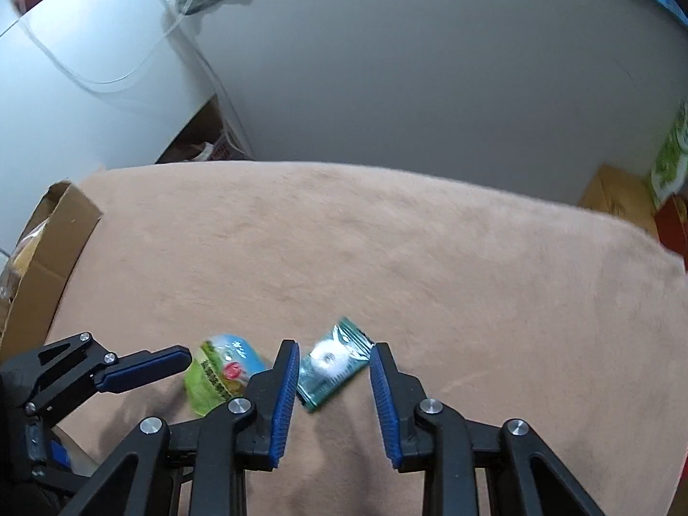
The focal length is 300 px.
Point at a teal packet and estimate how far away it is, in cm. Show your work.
Location: (334, 371)
Endpoints: (313, 347), (346, 382)
Size in pixels = √((346 − 313)² + (382 − 347)²) = 48 px
Physical size ≈ 2.3 cm
Depth = focal length × physical size ÷ size in pixels = 300 × 2.3 ÷ 48 = 14.4 cm
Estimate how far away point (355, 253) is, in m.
0.164
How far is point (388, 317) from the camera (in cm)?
14.4
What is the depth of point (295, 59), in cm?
49.6
